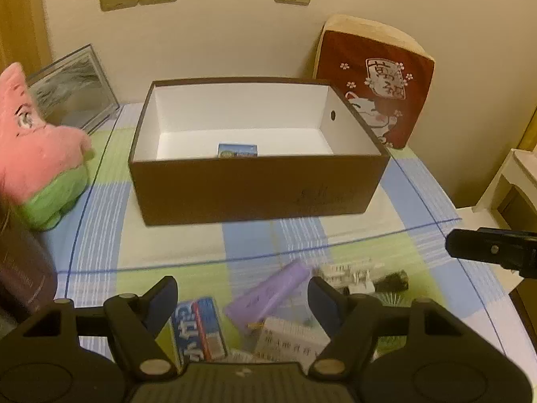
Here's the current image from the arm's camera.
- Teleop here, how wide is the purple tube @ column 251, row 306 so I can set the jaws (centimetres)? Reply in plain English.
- Edge to edge, the purple tube @ column 251, row 306 spans 3.3 cm.
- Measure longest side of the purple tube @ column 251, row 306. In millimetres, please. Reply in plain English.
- The longest visible dimension of the purple tube @ column 251, row 306 is 111 mm.
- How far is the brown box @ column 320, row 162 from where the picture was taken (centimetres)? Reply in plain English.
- Seen from the camera, the brown box @ column 320, row 162 lies at a depth of 35.9 cm.
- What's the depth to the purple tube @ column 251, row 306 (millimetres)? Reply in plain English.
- The distance from the camera to the purple tube @ column 251, row 306 is 334 mm.
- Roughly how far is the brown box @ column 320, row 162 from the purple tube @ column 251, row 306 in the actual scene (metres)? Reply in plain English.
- The estimated distance from the purple tube @ column 251, row 306 to the brown box @ column 320, row 162 is 0.193 m.
